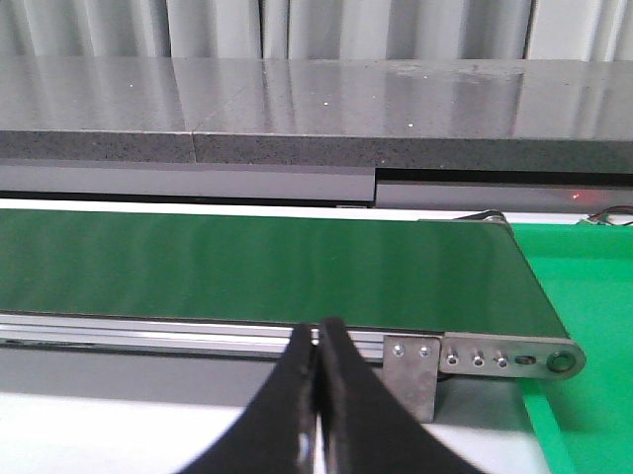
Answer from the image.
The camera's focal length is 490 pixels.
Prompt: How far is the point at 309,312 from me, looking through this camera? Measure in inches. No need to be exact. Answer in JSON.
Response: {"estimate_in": 12}

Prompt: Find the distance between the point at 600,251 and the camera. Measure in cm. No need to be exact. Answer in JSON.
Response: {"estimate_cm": 49}

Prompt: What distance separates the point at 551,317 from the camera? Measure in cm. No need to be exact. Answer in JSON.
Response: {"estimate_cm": 30}

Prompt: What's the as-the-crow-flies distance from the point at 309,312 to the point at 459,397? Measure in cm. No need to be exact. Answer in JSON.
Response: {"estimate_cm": 12}

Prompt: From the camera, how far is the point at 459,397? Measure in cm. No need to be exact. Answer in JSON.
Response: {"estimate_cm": 34}

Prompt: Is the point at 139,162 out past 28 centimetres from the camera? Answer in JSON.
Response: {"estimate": true}

